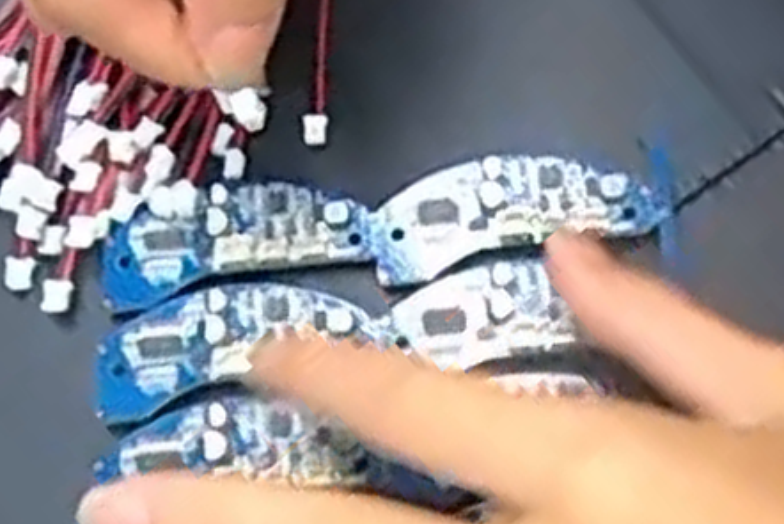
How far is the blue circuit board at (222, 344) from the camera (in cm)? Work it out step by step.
Edges: (98, 418), (388, 324)
Actual size ≈ 7.0 cm
Apparent size = √((388 - 98)² + (418 - 324)²) = 305 px
Focal length ≈ 1330 px
Distance from the camera = focal length × actual size / apparent size = 1330 × 7.0 / 305 = 30.5 cm
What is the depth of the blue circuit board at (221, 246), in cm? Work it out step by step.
Edges: (102, 270), (368, 210)
Actual size ≈ 6.4 cm
Apparent size = √((368 - 102)² + (270 - 210)²) = 273 px
Distance from the camera = focal length × actual size / apparent size = 1330 × 6.4 / 273 = 31.2 cm
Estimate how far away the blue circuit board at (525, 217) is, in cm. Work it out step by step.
Edges: (370, 250), (653, 188)
Actual size ≈ 6.8 cm
Apparent size = √((653 - 370)² + (250 - 188)²) = 290 px
Distance from the camera = focal length × actual size / apparent size = 1330 × 6.8 / 290 = 31.2 cm
